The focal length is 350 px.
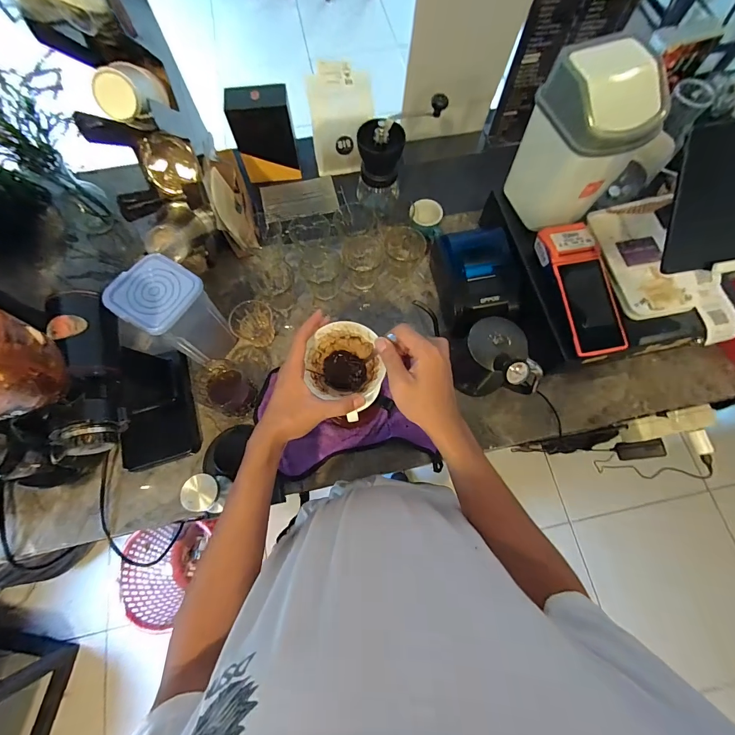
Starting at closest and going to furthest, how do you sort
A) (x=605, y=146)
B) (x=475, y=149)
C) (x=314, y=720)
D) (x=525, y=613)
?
(x=314, y=720)
(x=525, y=613)
(x=605, y=146)
(x=475, y=149)

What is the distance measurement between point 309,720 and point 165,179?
2.544 feet

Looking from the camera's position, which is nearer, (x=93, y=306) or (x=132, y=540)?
(x=93, y=306)

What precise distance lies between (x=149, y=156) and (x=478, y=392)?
728mm

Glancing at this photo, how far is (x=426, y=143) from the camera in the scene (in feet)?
2.672

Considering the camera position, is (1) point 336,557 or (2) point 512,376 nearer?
(1) point 336,557

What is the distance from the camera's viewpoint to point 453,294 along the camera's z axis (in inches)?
24.57

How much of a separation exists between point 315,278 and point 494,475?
0.493 meters

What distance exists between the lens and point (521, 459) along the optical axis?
147.8 cm

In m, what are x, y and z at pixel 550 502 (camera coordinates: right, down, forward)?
(0.748, 0.550, 1.428)

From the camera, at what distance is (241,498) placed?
1.297 ft

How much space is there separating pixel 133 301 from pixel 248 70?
2.321m

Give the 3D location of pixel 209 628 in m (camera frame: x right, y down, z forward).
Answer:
(-0.158, 0.261, 0.349)

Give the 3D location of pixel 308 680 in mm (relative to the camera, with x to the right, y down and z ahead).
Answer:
(-32, 172, 192)

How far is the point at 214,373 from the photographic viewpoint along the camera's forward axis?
0.583 meters

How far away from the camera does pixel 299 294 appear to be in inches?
27.42

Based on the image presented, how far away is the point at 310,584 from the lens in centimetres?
27.3

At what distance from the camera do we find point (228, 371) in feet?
1.935

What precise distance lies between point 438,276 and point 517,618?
21.52 inches

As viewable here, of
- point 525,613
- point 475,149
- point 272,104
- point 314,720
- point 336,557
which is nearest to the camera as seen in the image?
point 314,720

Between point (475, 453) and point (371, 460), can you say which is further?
point (371, 460)

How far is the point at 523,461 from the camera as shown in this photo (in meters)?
1.479

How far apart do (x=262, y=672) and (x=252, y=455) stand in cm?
22.8
